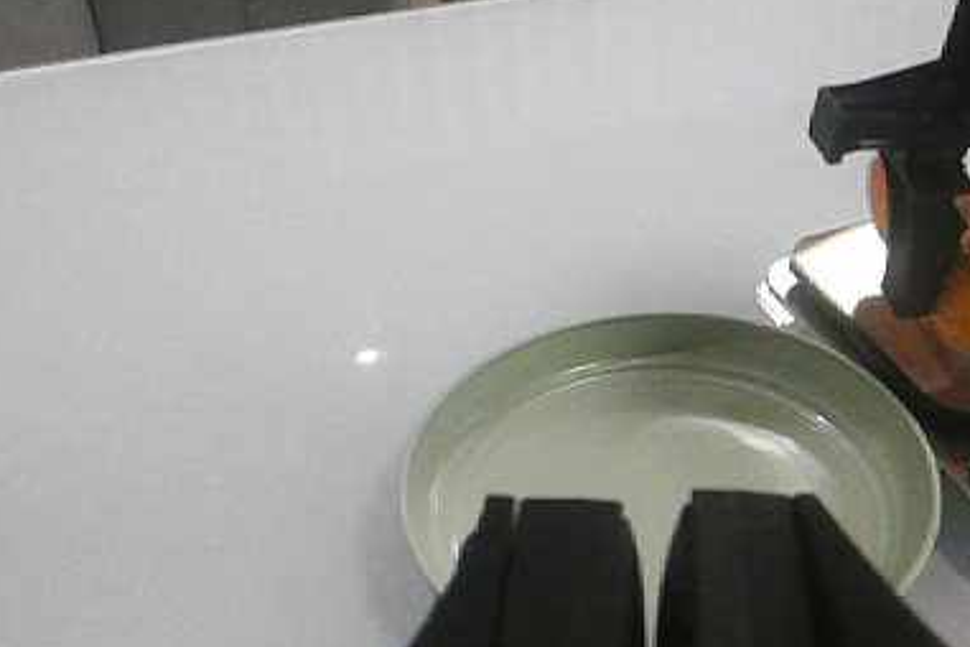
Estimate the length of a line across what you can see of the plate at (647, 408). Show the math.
Physical size ≈ 19.6 cm
Edge pixels: (403, 486), (922, 438)
Apparent size = √((922 - 403)² + (486 - 438)²) = 521 px
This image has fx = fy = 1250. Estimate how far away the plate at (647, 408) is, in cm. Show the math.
Depth = focal length × physical size / apparent size = 1250 × 19.6 / 521 = 47.0 cm
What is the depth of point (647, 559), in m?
0.452
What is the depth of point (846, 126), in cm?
41.0
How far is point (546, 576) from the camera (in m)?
0.099
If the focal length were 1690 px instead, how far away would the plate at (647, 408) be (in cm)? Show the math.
Depth = focal length × physical size / apparent size = 1690 × 19.6 / 521 = 63.6 cm
